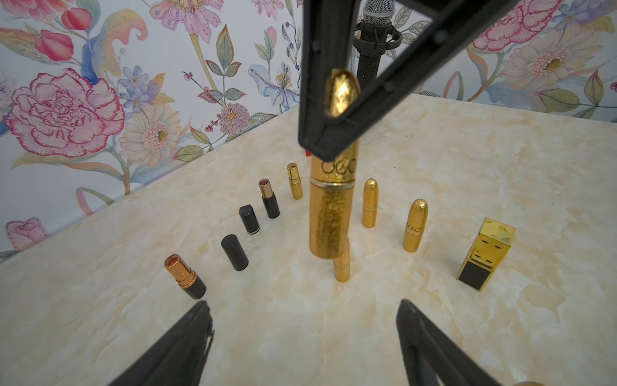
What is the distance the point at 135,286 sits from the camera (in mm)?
296

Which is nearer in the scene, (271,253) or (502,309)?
(502,309)

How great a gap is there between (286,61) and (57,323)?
68.3 cm

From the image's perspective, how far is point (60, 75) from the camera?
356mm

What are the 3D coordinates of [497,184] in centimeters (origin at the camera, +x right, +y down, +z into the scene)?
(28.8, -1.3, 34.1)

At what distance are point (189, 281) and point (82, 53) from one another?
419 mm

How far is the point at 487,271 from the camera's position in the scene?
0.714 ft

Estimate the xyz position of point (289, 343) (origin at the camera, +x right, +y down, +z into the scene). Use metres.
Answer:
(-0.020, 0.142, 0.225)

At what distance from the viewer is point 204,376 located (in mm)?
215

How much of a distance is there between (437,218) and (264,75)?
54.7 cm

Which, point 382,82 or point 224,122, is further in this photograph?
point 224,122

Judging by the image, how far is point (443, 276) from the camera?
0.25 metres

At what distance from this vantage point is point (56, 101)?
0.36 metres

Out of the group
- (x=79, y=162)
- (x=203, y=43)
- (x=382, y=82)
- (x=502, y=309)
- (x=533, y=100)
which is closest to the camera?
(x=382, y=82)

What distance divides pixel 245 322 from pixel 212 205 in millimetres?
217

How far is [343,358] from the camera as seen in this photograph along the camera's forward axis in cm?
21.1

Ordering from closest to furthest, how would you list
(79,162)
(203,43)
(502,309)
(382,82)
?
(382,82), (502,309), (79,162), (203,43)

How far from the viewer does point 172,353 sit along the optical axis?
6.9 cm

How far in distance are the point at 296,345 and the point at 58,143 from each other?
0.52 m

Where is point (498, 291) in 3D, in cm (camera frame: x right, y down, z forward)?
(19.8, 9.6, 23.5)

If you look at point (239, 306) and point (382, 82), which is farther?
point (239, 306)

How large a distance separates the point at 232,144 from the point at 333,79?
0.52 meters

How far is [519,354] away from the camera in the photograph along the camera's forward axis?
0.20 meters
